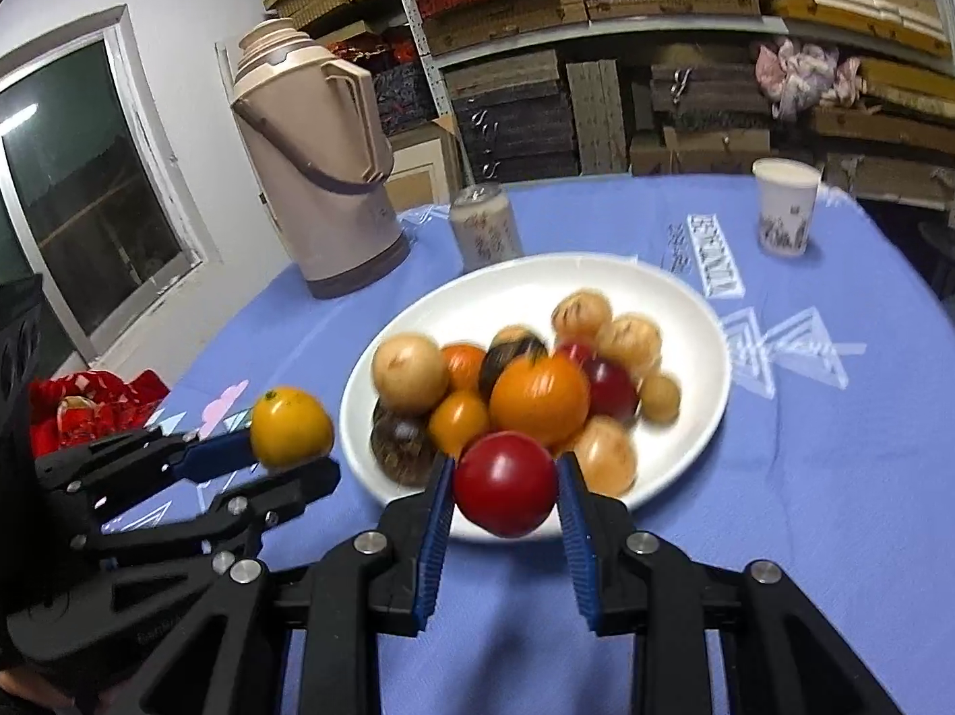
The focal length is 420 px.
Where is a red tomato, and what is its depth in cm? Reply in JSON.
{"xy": [506, 483], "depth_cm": 10.5}
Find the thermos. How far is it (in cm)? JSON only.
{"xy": [314, 163], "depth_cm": 38.6}
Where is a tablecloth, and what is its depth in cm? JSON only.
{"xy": [846, 459], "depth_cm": 17.4}
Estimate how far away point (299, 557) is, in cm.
22.1
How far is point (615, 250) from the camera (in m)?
0.409
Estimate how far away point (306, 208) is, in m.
0.431
